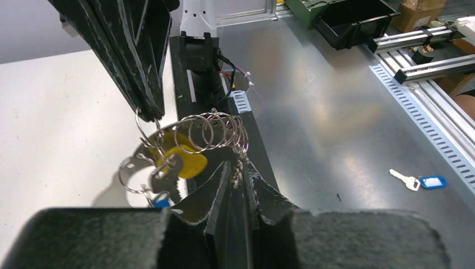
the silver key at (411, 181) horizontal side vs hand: Right
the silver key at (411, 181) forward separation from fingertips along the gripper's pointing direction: 14.3 cm
